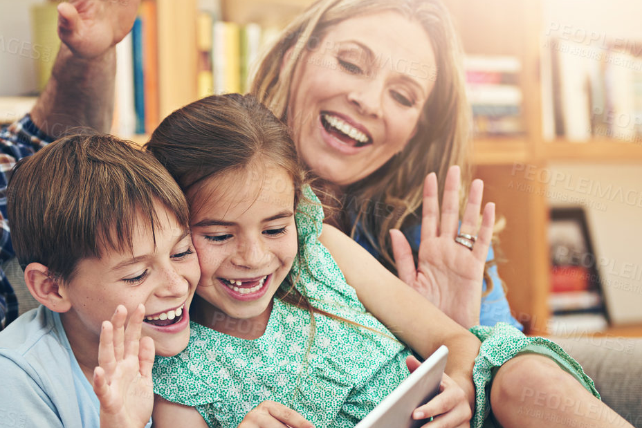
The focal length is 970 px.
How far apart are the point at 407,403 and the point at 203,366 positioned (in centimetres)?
31

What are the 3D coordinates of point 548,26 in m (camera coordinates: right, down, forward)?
(0.72, -0.60, 3.18)

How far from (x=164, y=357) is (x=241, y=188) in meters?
0.24

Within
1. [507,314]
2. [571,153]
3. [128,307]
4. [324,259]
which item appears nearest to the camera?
[128,307]

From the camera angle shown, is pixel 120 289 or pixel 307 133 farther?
pixel 307 133

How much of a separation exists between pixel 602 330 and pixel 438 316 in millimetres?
1777

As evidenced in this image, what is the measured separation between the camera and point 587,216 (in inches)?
125

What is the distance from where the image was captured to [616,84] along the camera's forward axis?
9.81ft

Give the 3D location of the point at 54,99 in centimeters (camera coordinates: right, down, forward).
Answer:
(-44, -19, 159)

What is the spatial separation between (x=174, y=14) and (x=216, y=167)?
1.23 m

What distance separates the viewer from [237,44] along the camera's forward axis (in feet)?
8.25

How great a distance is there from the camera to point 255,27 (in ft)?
8.36

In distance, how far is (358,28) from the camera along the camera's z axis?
1.59 m

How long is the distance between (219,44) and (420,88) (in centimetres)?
100

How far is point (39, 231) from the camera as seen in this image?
45.6 inches

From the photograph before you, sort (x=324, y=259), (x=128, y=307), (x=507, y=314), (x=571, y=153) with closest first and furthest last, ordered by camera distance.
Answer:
(x=128, y=307) → (x=324, y=259) → (x=507, y=314) → (x=571, y=153)

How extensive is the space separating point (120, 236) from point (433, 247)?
0.59 metres

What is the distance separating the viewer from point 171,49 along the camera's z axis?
2.35 meters

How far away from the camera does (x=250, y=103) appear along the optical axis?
1.33m

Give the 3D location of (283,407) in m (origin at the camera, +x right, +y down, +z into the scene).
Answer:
(-0.04, 0.21, 1.05)

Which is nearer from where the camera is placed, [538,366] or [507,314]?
[538,366]

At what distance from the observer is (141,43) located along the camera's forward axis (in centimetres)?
234

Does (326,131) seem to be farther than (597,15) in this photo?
No
